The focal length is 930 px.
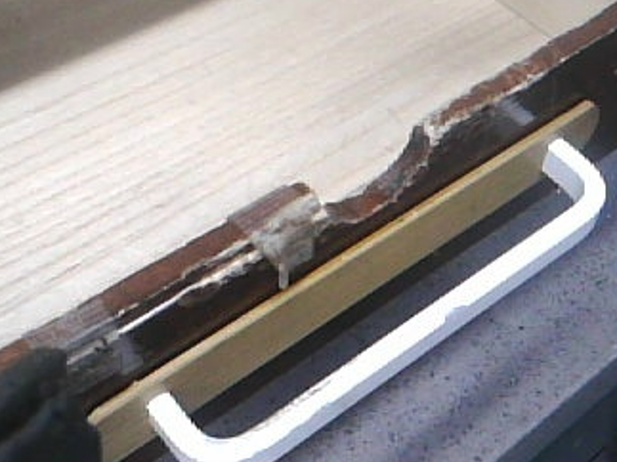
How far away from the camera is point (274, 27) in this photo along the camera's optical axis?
0.406 meters

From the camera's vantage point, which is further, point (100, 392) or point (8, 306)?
point (8, 306)

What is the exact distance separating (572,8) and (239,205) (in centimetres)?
16.1

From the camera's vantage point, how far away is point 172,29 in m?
0.407

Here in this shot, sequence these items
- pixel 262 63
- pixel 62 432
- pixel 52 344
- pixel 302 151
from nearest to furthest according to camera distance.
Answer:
pixel 62 432
pixel 52 344
pixel 302 151
pixel 262 63

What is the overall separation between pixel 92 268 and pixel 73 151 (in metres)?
0.057

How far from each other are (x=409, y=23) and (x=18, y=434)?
1.112 ft

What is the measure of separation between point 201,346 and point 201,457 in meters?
0.029

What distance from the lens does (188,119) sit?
0.371m

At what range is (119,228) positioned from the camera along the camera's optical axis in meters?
0.337

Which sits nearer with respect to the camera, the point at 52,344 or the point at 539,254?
the point at 52,344

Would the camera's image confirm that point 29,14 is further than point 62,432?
Yes

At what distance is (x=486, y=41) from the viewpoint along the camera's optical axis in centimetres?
39.6

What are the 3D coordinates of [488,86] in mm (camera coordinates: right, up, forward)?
(55, 44, 281)

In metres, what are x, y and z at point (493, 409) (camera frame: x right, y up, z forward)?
(0.083, -0.080, 0.420)

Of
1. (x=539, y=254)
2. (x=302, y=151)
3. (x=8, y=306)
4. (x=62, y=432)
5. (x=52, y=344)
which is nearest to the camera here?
(x=62, y=432)

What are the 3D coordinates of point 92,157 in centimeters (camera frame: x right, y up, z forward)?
(-8.2, 2.8, 36.0)

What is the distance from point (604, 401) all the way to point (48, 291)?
31.7 centimetres

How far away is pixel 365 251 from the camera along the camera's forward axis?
0.277m

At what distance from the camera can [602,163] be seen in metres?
0.505

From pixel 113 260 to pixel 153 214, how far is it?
2.3cm

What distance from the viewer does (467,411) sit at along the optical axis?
0.420 m

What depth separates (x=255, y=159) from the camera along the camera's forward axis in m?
0.356
